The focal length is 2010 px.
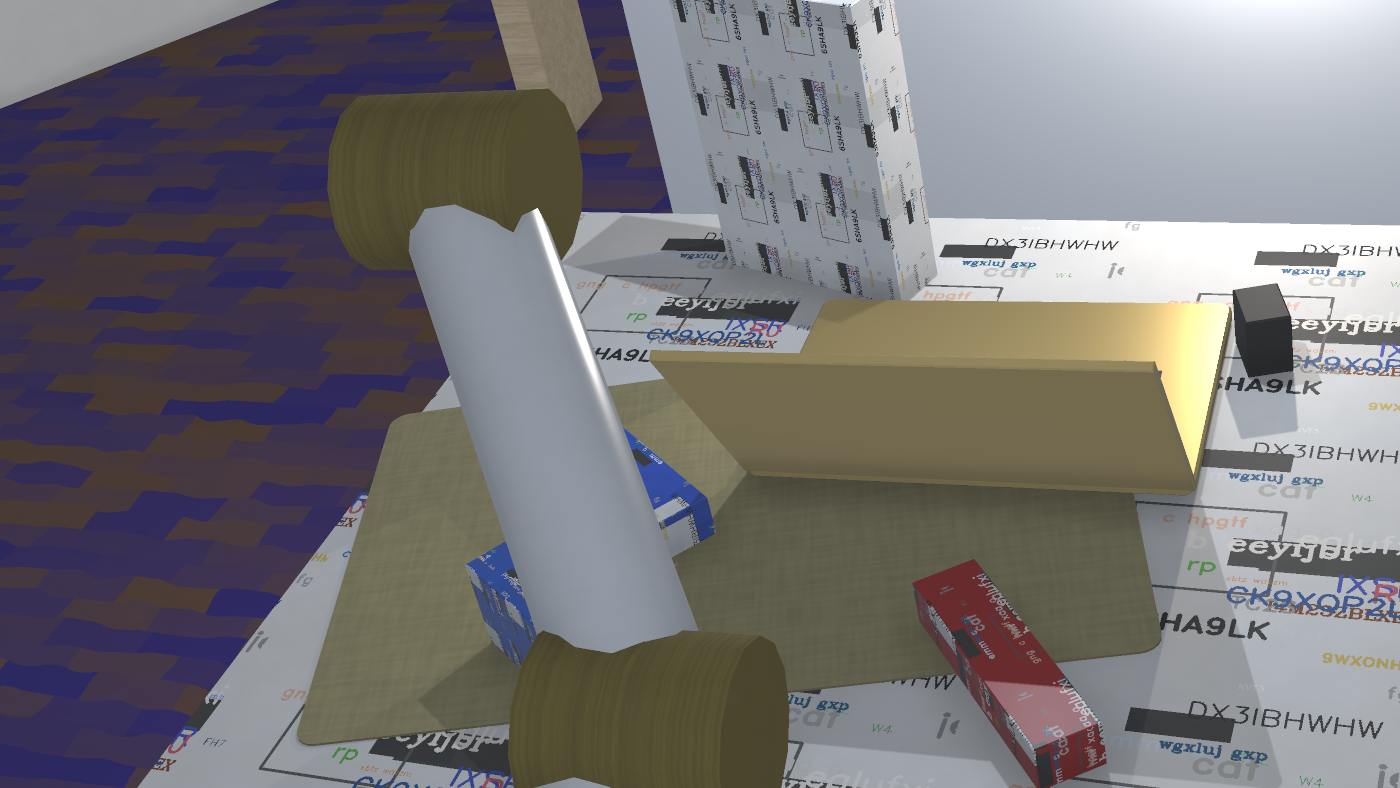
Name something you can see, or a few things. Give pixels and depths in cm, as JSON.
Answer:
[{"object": "box", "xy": [1010, 675], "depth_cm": 129.8}, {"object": "laptop", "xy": [973, 397], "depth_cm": 136.4}]

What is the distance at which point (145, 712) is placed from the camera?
2.465m

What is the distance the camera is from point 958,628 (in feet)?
4.411

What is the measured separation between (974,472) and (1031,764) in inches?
11.81

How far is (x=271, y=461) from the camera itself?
9.404 ft

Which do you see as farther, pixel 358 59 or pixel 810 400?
pixel 358 59

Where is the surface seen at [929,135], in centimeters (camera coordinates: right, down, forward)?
(23.7, -26.7, 207.7)

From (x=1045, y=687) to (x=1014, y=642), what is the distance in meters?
0.048

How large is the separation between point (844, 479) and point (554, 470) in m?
0.758

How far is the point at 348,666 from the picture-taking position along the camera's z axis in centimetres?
149.9

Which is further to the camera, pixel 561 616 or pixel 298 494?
pixel 298 494

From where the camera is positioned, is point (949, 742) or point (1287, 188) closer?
point (949, 742)

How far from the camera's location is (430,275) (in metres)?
0.879

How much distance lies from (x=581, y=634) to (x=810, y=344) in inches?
36.63

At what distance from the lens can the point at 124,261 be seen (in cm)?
347.4

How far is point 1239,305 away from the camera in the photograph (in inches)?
61.39

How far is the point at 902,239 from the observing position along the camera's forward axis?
1.724m

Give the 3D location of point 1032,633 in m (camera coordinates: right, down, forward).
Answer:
(0.228, 0.164, 1.380)
